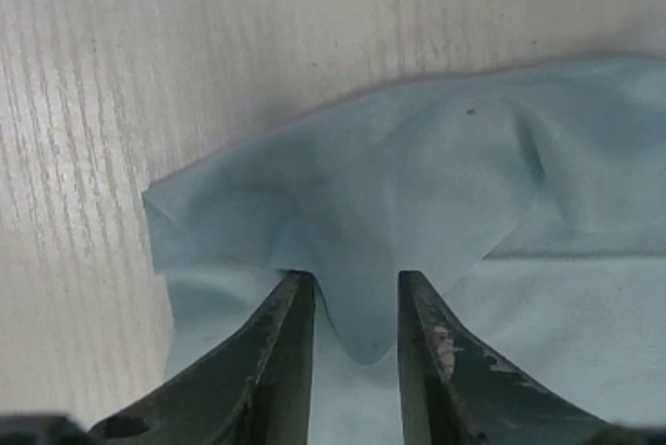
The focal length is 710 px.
**Question:** Hey, is the light blue cloth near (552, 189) within 3 centimetres of your fingertips right now? (yes/no)
**Answer:** No.

